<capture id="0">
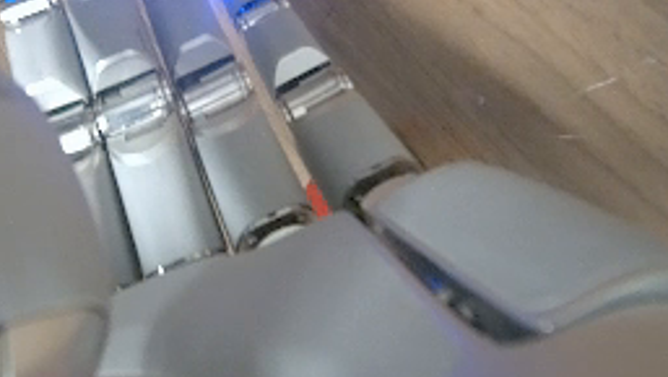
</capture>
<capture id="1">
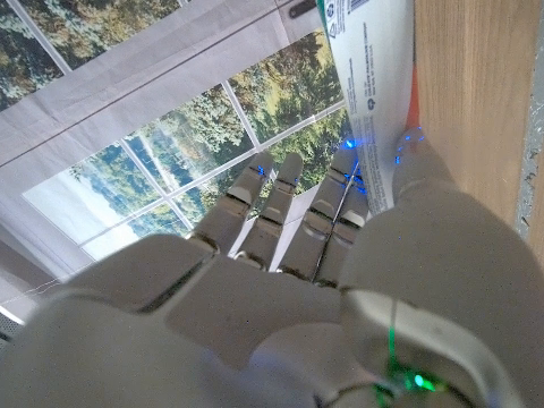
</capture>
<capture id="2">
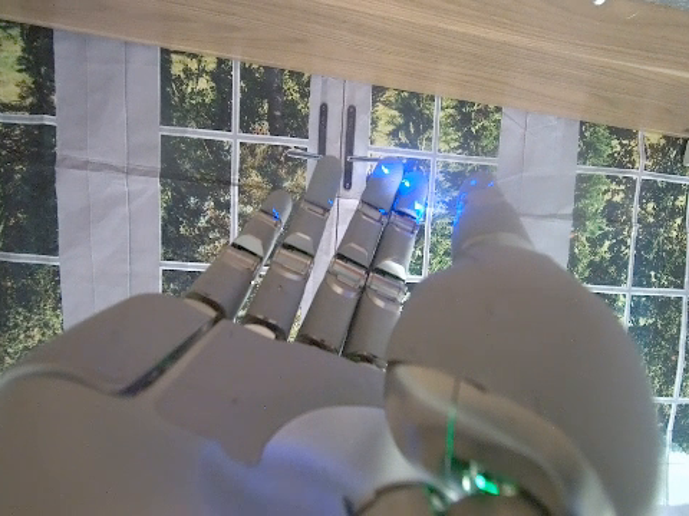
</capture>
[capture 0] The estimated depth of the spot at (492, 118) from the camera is 0.189 m.
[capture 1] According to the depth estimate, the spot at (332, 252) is 0.120 m from the camera.
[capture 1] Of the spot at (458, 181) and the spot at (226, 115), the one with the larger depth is the spot at (226, 115).
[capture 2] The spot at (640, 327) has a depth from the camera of 0.613 m.
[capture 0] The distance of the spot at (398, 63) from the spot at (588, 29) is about 0.054 m.
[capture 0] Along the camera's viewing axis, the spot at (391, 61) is 0.203 m out.
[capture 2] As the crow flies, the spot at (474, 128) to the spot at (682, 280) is 0.492 m.
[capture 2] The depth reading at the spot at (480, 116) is 0.558 m.
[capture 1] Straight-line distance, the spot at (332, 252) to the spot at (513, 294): 0.081 m.
